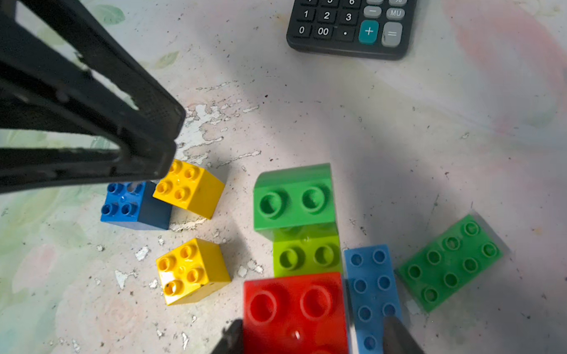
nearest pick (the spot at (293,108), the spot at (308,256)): the spot at (308,256)
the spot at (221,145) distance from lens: 275 millimeters
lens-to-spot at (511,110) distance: 227 millimeters
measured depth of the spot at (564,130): 212 millimeters
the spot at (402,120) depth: 245 millimeters
